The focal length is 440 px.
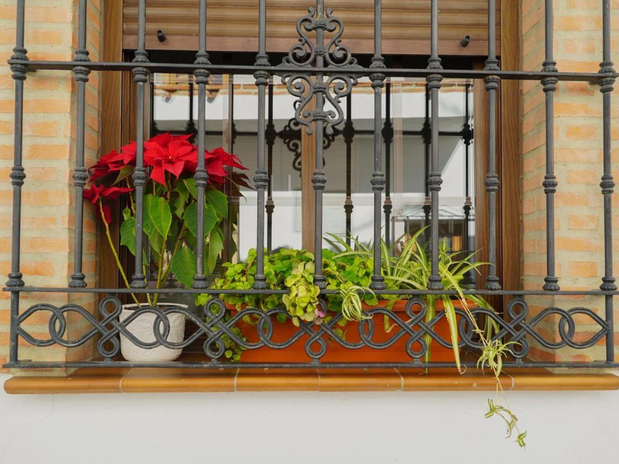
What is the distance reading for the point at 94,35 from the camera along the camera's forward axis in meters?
1.57

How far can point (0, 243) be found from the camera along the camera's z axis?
138 centimetres

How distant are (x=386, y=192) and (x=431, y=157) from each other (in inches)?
15.8

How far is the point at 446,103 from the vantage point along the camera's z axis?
179 cm

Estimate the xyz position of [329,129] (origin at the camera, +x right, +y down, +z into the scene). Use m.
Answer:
(0.08, -0.41, 1.78)

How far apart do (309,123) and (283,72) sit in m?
0.18

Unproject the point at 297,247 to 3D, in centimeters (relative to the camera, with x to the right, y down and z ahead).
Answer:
(-5, 6, 172)

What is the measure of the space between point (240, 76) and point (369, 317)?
108 centimetres

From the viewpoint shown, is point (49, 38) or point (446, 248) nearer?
point (49, 38)

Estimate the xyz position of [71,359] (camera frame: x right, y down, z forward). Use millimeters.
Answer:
(-753, 404, 1420)

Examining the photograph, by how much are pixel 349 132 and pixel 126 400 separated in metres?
1.26

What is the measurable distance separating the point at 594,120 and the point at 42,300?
6.06 ft

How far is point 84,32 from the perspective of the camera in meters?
1.36

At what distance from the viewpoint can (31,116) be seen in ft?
4.59

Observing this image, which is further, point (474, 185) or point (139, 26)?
point (474, 185)

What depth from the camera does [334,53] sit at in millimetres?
1349

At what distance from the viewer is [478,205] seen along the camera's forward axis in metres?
1.72

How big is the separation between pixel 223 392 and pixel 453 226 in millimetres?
1055

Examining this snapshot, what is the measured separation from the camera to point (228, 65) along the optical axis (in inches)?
53.7

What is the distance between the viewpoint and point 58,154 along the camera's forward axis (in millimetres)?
1398
